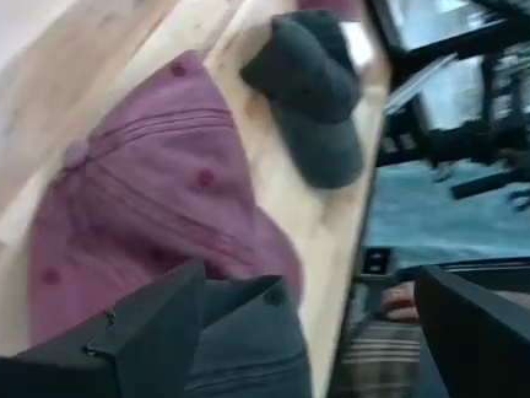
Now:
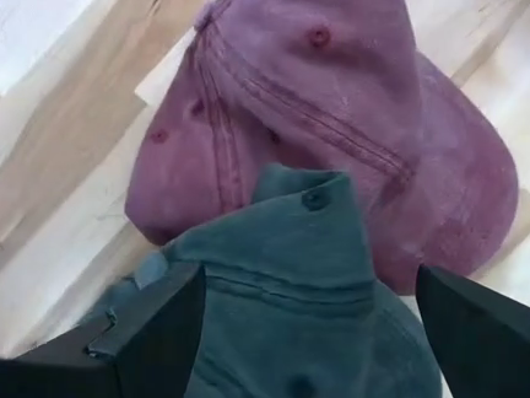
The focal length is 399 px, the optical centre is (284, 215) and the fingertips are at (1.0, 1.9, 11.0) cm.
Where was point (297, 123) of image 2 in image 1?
[201, 243]
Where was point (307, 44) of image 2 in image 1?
[198, 183]
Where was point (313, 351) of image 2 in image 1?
out of view
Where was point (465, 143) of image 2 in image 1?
[272, 236]
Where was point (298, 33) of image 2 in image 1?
[191, 175]
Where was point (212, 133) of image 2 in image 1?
[106, 263]
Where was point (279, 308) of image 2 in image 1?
[263, 386]
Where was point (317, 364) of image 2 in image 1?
out of view
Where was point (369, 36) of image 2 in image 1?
[237, 175]
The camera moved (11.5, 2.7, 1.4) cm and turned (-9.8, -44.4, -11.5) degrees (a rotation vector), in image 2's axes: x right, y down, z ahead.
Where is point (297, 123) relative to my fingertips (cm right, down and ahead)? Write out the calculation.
Same point in image 1: (201, 243)
Lens distortion: small
Corrected for the turn = (201, 243) rotated by (9.8, 44.4, 11.5) degrees = (542, 186)
Disparity in x = 542 - 297 = 245 px
Pixels from centre = 542 - 284 = 258 px
Depth = (focal length * move right - pixels from centre * move ahead) / disparity = (399 * 11.5 - 258 * 1.4) / 245 = (4588.5 - 361.2) / 245 = 4227.3 / 245 = 17.3 cm
Right of the camera = (x - centre x) * depth / focal length = (297 - 284) * 17.3 / 399 = 0.6 cm
Down from the camera = (y - centre y) * depth / focal length = (123 - 215) * 17.3 / 399 = -4.0 cm
From the fingertips = (right, down, depth) - fingertips = (0.6, -4.0, 17.3) - (1.0, 1.9, 11.0) = (-0.4, -5.9, 6.3) cm
Between the fingers? no
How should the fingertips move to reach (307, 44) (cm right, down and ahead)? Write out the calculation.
Same point in image 1: (198, 183)
Lens distortion: small
Corrected for the turn = (198, 183) rotated by (9.8, 44.4, 11.5) degrees = (556, 115)
Disparity in x = 556 - 307 = 249 px
Pixels from centre = 556 - 284 = 272 px
Depth = (focal length * move right - pixels from centre * move ahead) / disparity = (399 * 11.5 - 272 * 1.4) / 249 = (4588.5 - 380.8) / 249 = 4207.7 / 249 = 16.9 cm
Right of the camera = (x - centre x) * depth / focal length = (307 - 284) * 16.9 / 399 = 1.0 cm
Down from the camera = (y - centre y) * depth / focal length = (44 - 215) * 16.9 / 399 = -7.2 cm
From the fingertips = (right, down, depth) - fingertips = (1.0, -7.2, 16.9) - (1.0, 1.9, 11.0) = (0.0, -9.1, 5.9) cm
Between the fingers? no
